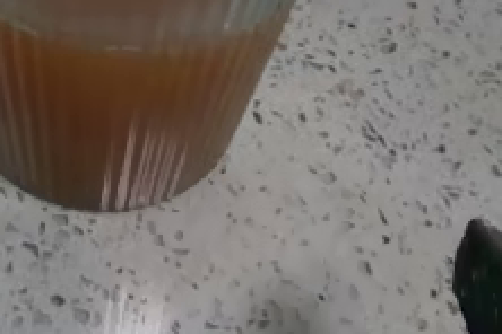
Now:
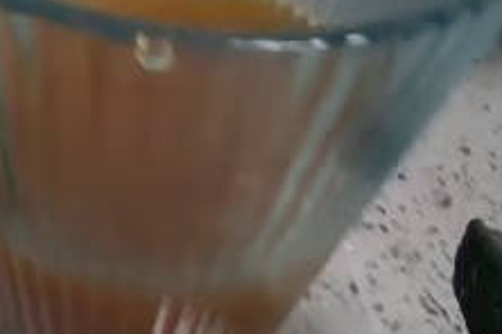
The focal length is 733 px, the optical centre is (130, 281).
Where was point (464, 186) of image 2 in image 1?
[409, 35]
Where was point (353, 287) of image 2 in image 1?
[302, 116]
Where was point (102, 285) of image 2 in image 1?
[68, 43]
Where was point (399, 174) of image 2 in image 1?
[349, 22]
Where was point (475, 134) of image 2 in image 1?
out of view
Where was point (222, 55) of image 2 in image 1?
out of view
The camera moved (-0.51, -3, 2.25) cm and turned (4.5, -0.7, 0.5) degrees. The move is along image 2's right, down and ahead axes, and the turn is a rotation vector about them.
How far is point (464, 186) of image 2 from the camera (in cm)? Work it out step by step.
Same point in image 1: (409, 35)
Lens distortion: small
Without the rotation = (409, 35) rotated by (-4.5, 0.7, -0.5) degrees = (411, 94)
Parallax in y = 94 − 186 = -92 px
Pixels from centre = 94 − 281 = -187 px
Depth = (focal length × move down − pixels from centre × move ahead) / parallax = (733 × (-3) − (-187) × 2.25) / (-92) = (-2199 − (-420.75)) / (-92) = -1778.25 / (-92) = 19.3 cm
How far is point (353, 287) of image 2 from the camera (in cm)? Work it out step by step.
Same point in image 1: (302, 116)
Lens distortion: small
Without the rotation = (302, 116) rotated by (-4.5, 0.7, -0.5) degrees = (308, 174)
Parallax in y = 174 − 287 = -113 px
Pixels from centre = 174 − 281 = -107 px
Depth = (focal length × move down − pixels from centre × move ahead) / parallax = (733 × (-3) − (-107) × 2.25) / (-113) = (-2199 − (-240.75)) / (-113) = -1958.25 / (-113) = 17.3 cm
